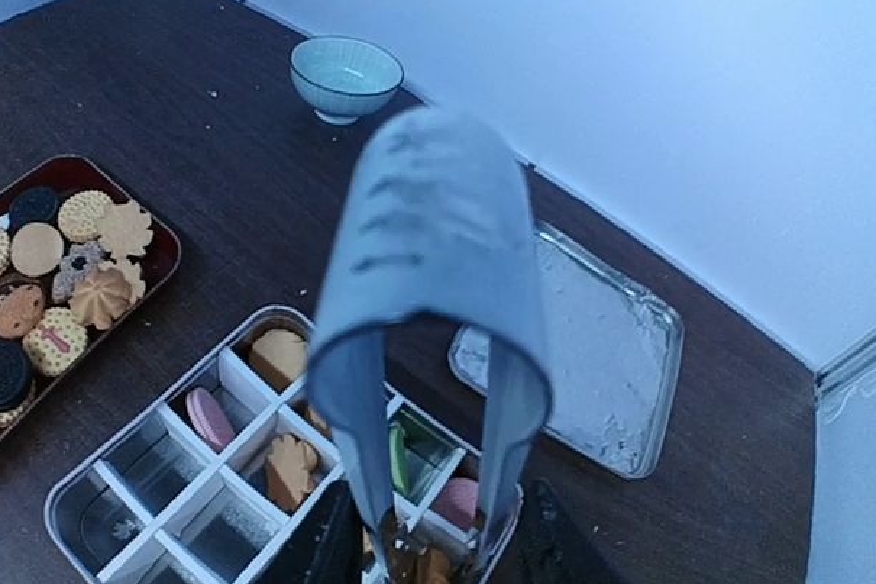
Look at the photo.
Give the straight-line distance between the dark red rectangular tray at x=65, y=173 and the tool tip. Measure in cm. 39.2 centimetres
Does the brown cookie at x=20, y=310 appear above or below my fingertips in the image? above
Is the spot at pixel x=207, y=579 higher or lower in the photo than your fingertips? lower
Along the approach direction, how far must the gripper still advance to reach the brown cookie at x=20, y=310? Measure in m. 0.136 metres
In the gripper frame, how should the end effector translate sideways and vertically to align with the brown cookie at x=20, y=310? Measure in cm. left: 26.8 centimetres and down: 5.2 centimetres
